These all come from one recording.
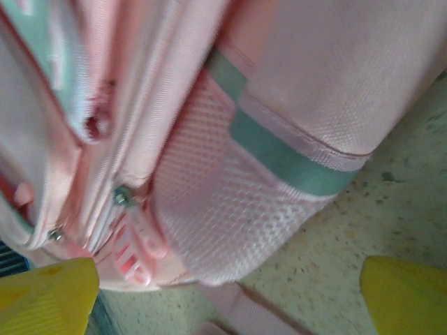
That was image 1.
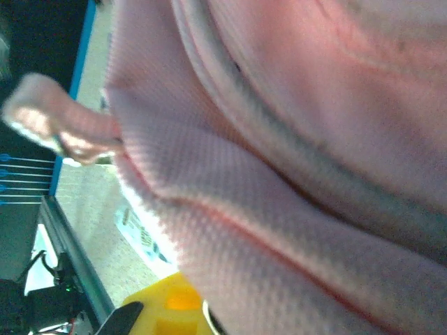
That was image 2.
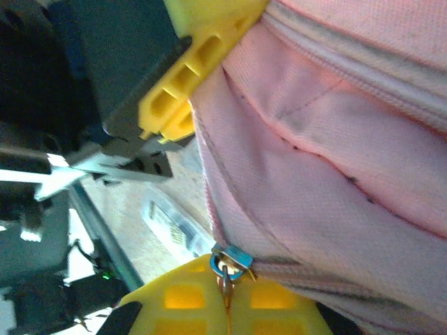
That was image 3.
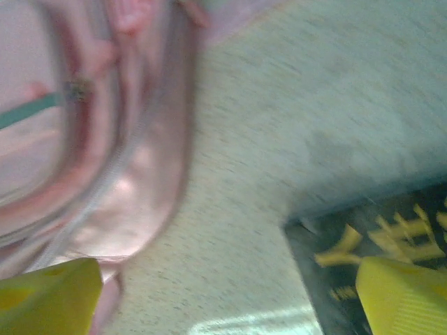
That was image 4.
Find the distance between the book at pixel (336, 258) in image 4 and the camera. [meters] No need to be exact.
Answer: approximately 0.17 m
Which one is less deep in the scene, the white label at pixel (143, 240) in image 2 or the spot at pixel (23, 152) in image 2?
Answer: the white label at pixel (143, 240) in image 2
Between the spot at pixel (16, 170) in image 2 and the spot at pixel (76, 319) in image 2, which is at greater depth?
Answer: the spot at pixel (16, 170) in image 2
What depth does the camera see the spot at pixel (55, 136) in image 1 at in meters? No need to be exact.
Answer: approximately 0.14 m
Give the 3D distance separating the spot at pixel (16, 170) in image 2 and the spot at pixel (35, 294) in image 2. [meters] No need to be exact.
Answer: approximately 0.32 m
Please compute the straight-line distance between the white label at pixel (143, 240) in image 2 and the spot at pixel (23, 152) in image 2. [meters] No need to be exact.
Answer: approximately 0.49 m
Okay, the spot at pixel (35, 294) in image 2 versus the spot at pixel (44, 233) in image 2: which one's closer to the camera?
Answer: the spot at pixel (35, 294) in image 2
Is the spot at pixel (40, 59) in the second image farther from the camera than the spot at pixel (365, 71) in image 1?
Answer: yes
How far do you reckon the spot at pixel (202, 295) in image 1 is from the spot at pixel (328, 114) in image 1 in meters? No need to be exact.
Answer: approximately 0.15 m
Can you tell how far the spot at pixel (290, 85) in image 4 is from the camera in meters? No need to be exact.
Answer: approximately 0.19 m
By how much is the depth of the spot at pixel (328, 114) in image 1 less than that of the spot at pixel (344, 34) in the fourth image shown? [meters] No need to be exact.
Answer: 0.12 m
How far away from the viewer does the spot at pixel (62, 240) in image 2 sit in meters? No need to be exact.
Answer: approximately 0.54 m
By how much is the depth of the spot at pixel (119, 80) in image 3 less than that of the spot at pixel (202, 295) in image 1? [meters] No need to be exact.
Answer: 0.10 m
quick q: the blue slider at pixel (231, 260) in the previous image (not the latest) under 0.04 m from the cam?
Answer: no
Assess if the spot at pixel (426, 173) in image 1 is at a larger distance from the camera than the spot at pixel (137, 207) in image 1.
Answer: no
